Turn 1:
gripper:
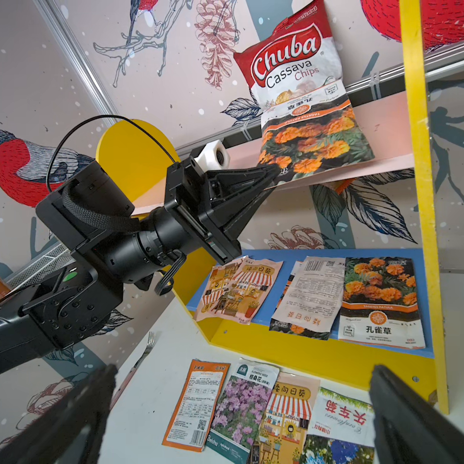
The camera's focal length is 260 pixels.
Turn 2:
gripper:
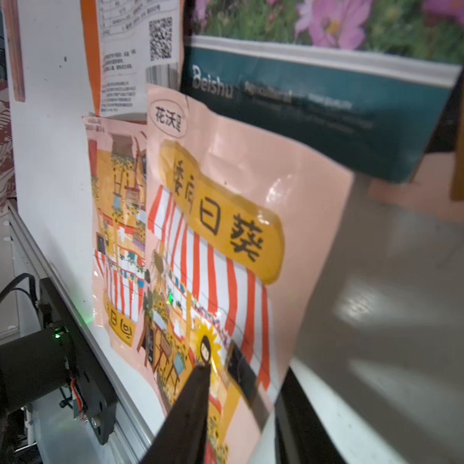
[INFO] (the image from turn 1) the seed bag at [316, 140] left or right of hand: right
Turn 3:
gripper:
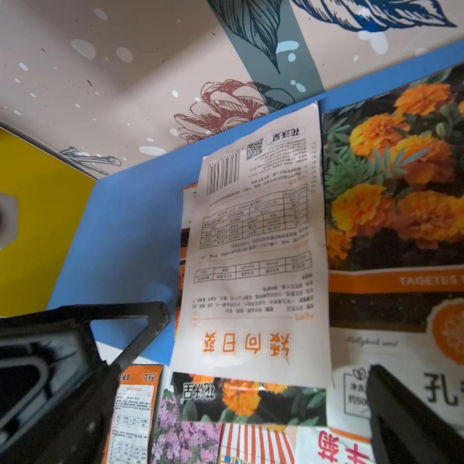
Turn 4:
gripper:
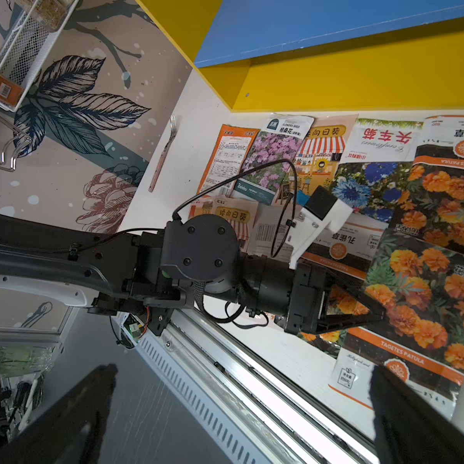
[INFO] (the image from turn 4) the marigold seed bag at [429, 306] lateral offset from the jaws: right 199 millimeters
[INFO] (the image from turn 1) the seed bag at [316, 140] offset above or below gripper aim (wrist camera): up 42 millimeters
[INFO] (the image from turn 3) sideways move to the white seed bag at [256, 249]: right 11 millimeters
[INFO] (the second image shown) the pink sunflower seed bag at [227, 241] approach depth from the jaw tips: 18 millimeters
